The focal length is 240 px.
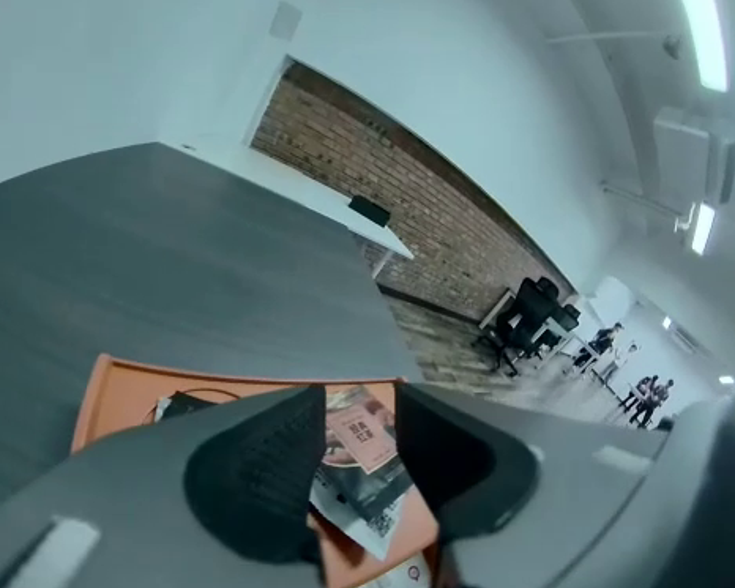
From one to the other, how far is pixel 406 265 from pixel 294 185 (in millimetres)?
1521

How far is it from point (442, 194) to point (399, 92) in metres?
0.939

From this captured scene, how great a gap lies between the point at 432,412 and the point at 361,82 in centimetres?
177.9

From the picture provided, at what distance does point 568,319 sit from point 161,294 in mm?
4692

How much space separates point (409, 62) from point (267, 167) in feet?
3.947

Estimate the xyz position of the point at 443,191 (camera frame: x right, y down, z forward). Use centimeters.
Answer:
(68.2, -89.7, 193.6)

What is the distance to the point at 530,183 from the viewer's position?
6.393 feet

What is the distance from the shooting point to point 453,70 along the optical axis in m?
1.217

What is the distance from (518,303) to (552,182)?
4.431 feet

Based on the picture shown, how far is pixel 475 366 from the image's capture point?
2266 mm

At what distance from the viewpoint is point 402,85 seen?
124.7cm

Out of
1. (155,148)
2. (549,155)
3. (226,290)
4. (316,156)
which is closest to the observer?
(226,290)

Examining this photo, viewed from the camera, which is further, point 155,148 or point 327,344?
point 155,148

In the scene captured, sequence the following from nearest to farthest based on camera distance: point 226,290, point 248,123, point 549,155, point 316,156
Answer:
point 226,290 → point 248,123 → point 316,156 → point 549,155

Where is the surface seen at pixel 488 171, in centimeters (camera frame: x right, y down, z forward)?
(105.4, -104.6, 177.9)

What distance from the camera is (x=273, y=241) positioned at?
1.604ft

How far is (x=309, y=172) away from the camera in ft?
5.179

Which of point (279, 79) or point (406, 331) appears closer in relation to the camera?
point (279, 79)

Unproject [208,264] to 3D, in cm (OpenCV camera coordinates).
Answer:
(-23.9, -4.2, 31.7)

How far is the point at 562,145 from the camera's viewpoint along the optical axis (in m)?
1.752

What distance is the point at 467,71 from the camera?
1235 mm

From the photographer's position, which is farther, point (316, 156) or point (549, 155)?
point (549, 155)

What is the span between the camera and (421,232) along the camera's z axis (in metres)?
2.140
